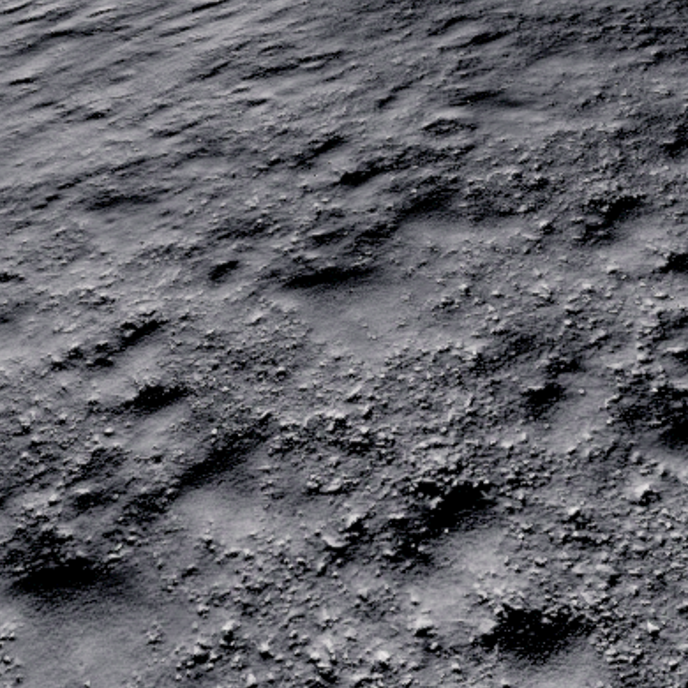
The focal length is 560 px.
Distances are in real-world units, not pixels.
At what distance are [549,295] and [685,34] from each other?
577 centimetres

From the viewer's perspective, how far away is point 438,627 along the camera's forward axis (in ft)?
14.3

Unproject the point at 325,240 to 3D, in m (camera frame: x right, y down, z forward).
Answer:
(-0.27, -1.34, 7.22)

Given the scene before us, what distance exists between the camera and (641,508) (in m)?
4.72

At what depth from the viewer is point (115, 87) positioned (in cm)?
1146

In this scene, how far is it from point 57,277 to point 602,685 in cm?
756

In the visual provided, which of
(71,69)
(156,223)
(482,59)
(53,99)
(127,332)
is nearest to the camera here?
(127,332)

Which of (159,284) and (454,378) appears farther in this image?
(159,284)

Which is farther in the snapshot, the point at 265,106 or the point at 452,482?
the point at 265,106

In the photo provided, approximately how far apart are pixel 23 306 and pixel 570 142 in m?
7.67

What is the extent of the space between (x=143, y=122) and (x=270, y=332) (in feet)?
20.4

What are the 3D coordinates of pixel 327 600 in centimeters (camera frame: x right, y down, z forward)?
(-16, 203, 457)

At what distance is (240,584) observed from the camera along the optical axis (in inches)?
186

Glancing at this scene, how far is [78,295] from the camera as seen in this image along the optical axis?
7338mm

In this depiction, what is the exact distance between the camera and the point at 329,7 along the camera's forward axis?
11.8 meters

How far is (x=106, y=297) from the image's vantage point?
723 cm

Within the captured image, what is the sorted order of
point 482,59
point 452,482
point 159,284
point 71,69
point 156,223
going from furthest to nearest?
point 71,69 > point 482,59 > point 156,223 > point 159,284 > point 452,482

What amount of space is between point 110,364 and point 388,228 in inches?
150

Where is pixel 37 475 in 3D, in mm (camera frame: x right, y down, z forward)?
(-3198, 1358, 5645)

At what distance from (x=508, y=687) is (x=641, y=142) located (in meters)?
6.49

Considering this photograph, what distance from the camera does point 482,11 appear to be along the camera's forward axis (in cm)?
1044

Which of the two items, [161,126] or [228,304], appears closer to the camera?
[228,304]

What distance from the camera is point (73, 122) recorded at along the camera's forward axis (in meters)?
10.7
